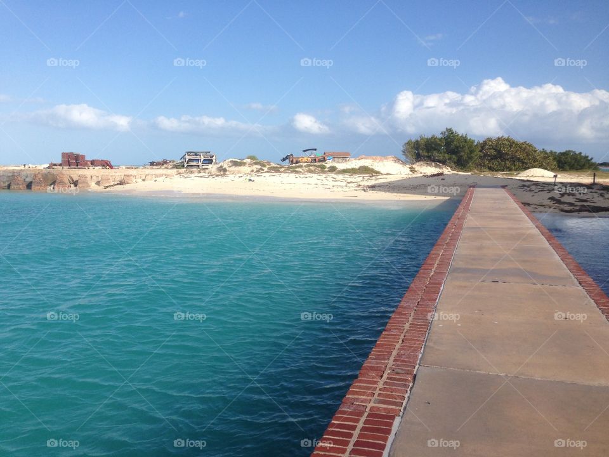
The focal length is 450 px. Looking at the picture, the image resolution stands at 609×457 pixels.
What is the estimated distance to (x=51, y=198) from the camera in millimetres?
47062

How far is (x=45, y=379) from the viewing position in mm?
7852

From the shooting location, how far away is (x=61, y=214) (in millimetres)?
32469

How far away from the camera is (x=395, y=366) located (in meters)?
4.97

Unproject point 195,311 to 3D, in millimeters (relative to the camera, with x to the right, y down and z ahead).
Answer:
(-2743, 2091, 11172)

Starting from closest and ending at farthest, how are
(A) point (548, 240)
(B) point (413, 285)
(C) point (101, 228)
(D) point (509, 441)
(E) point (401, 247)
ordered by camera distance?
1. (D) point (509, 441)
2. (B) point (413, 285)
3. (A) point (548, 240)
4. (E) point (401, 247)
5. (C) point (101, 228)

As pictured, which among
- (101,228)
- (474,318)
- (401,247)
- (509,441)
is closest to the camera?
(509,441)

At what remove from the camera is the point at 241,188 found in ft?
151

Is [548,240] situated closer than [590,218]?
Yes

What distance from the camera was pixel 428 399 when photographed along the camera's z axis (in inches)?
169

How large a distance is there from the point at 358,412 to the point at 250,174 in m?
51.9

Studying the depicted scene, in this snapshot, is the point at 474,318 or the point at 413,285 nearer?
the point at 474,318

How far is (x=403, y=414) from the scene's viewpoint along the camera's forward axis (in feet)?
13.3

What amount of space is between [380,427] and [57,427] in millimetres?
5124

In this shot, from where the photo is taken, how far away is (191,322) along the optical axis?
10.4 metres

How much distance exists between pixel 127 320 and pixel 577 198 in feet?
102

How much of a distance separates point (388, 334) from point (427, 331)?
1.75 feet

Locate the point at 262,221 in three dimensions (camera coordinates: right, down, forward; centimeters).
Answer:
(-259, -41, 2733)

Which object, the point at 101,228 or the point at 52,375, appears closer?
the point at 52,375

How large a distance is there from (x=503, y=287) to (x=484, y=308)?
1.33 m

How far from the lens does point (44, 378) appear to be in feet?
25.8

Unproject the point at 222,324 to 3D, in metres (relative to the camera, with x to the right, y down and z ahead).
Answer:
(-1.89, 2.21, 10.31)

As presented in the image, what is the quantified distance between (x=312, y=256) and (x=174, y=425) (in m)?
11.0
